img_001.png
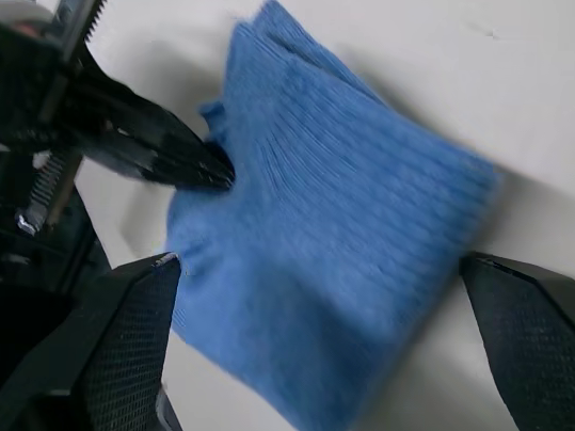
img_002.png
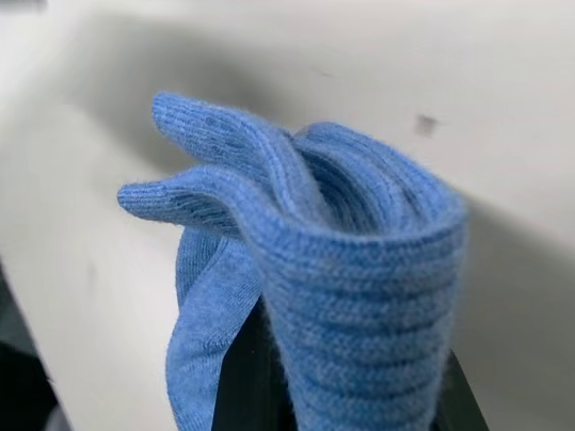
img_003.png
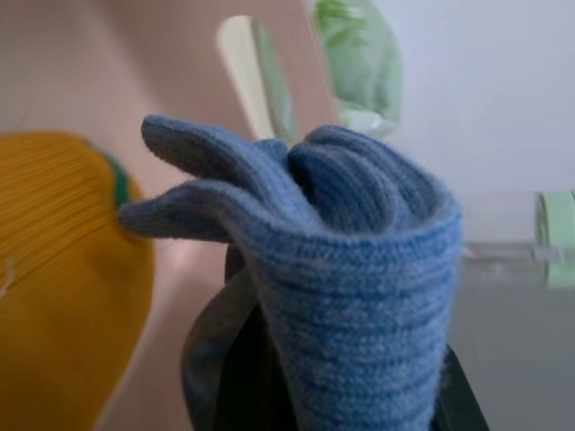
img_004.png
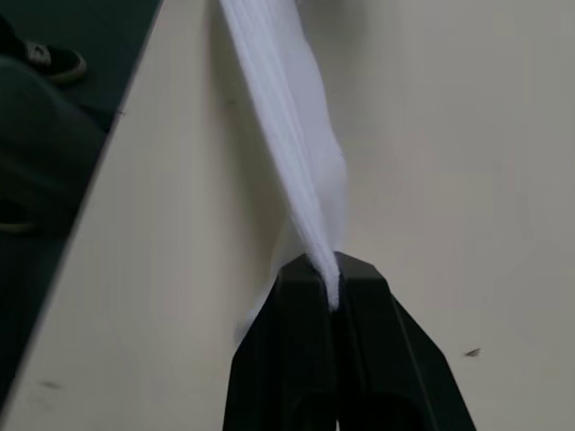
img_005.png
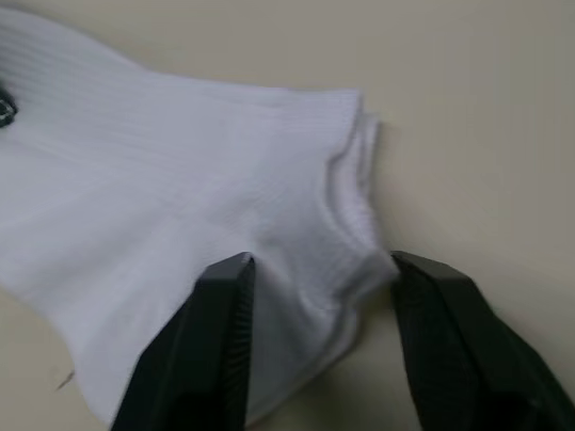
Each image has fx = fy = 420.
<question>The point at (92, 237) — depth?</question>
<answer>0.115 meters or so.</answer>
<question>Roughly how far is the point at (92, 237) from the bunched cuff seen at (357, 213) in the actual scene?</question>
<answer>0.073 meters</answer>
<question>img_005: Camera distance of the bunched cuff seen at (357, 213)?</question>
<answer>Roughly 0.091 meters from the viewpoint.</answer>
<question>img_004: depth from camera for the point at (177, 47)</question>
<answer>About 0.196 meters.</answer>
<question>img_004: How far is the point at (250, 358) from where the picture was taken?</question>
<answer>About 0.065 meters.</answer>
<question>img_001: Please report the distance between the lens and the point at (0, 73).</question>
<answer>0.144 meters.</answer>
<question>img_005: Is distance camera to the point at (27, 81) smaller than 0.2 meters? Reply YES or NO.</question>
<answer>YES</answer>
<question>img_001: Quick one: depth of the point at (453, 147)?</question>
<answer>The point at (453, 147) sits about 0.089 meters away.</answer>
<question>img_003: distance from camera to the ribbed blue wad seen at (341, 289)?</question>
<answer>Around 0.049 meters.</answer>
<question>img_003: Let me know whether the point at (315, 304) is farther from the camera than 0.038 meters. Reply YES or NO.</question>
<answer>YES</answer>
